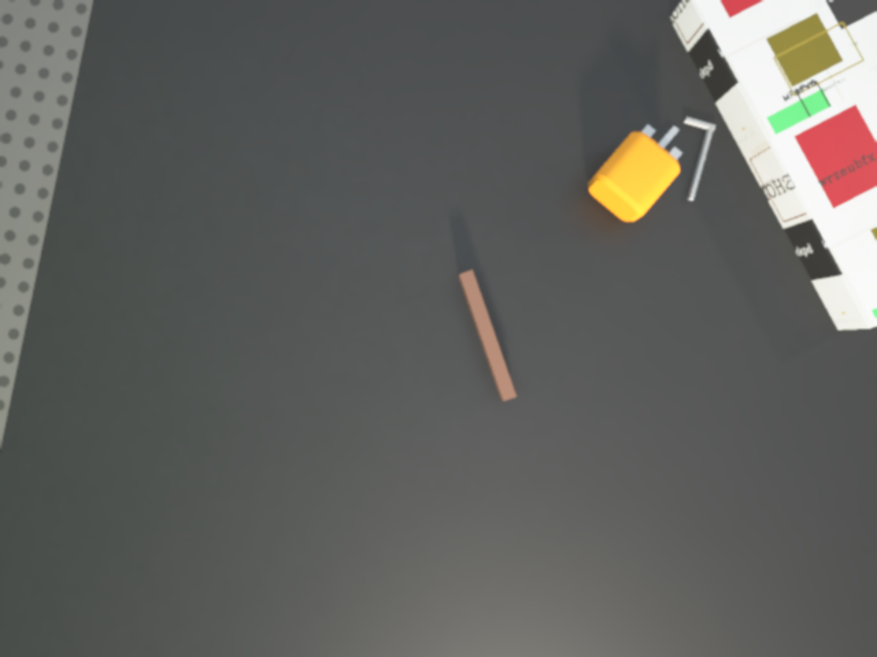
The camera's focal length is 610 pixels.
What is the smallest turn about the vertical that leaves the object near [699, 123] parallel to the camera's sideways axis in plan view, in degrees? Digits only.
74
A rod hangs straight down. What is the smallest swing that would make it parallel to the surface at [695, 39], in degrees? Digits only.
0
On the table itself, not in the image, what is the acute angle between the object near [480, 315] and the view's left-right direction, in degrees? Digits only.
71
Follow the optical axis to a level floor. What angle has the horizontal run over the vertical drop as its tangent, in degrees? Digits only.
2
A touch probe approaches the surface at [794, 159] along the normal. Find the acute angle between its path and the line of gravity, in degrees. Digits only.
0
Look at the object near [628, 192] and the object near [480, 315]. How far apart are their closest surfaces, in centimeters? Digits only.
9.1
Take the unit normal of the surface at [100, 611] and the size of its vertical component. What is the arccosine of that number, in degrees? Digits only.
0
